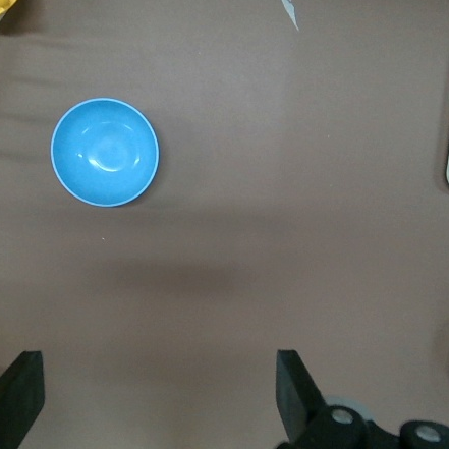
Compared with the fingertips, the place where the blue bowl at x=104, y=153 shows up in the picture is higher.
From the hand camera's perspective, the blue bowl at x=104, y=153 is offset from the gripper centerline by 105 mm up.
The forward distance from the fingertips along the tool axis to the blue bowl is 375 mm.
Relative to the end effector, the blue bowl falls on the left.
